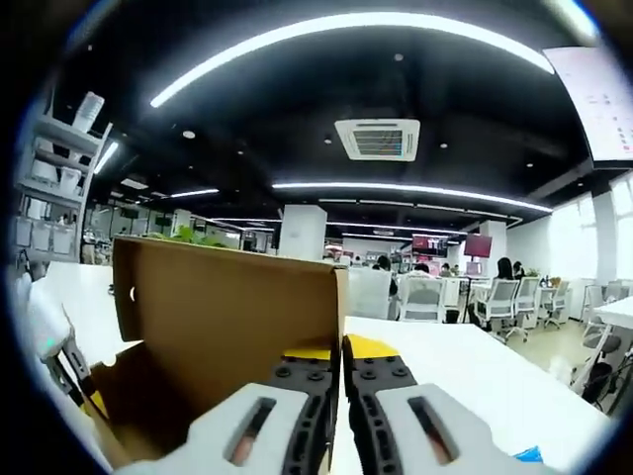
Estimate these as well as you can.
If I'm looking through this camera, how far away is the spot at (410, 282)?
It's about 2.190 m away.

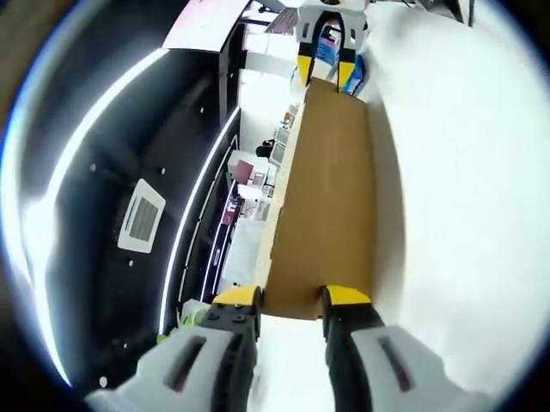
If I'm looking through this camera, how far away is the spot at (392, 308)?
It's about 0.107 m away.

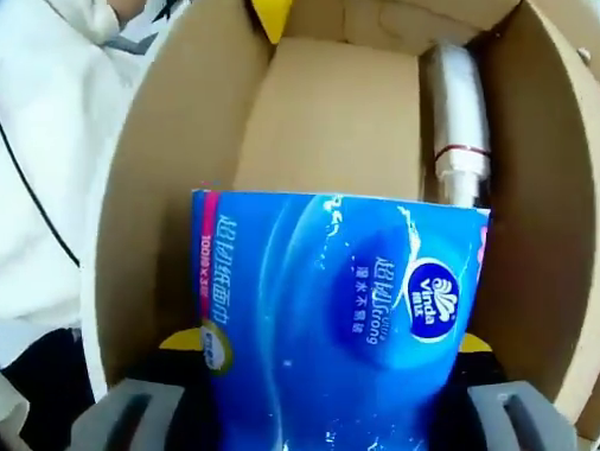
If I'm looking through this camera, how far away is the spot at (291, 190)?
It's about 0.138 m away.

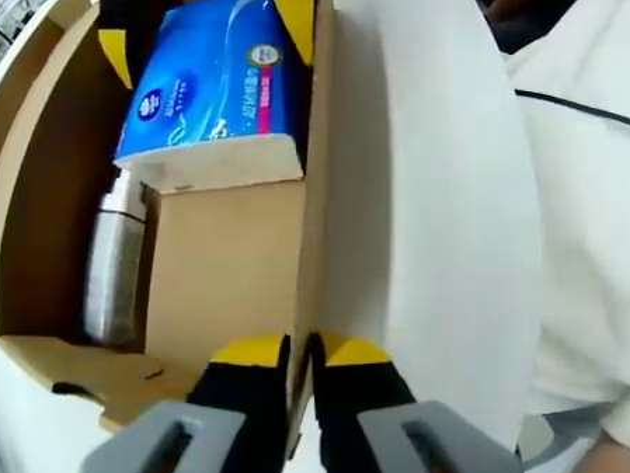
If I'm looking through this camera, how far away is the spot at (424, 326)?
It's about 0.151 m away.

